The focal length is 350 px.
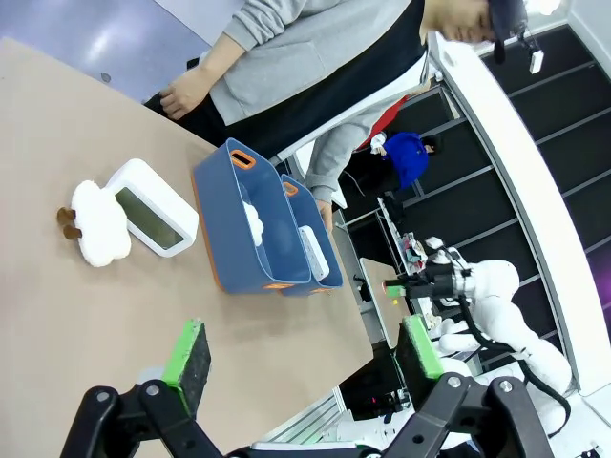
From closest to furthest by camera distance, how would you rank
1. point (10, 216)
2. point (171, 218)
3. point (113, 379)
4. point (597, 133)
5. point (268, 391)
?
1. point (10, 216)
2. point (113, 379)
3. point (171, 218)
4. point (268, 391)
5. point (597, 133)

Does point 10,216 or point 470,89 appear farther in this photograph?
point 470,89

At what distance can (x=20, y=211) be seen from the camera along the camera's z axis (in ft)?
0.93

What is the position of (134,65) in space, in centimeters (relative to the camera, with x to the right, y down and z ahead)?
(-115.1, -113.7, 194.2)

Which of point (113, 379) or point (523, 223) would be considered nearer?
point (113, 379)

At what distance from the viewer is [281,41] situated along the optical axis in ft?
2.17

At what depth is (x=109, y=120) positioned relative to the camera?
463mm

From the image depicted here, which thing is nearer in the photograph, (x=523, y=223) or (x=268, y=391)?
(x=268, y=391)

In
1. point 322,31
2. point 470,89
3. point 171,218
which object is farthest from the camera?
point 470,89

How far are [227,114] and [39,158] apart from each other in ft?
1.63

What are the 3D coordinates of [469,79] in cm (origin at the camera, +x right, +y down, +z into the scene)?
(238.0, -224.2, 429.1)

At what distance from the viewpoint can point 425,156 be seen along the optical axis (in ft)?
10.76

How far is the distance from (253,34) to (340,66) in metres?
0.20

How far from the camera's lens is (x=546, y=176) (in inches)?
144.21

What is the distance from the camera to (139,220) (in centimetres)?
42.1

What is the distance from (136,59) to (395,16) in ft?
6.67

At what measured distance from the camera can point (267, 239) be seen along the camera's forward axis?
2.476 feet

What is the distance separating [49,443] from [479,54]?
5.72 meters

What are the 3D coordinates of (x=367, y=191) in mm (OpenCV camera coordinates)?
(652, -451, 3586)

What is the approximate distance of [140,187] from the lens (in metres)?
0.39

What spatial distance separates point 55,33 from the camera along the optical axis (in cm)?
134.6

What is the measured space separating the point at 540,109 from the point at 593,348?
3219mm

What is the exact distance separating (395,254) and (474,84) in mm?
2773
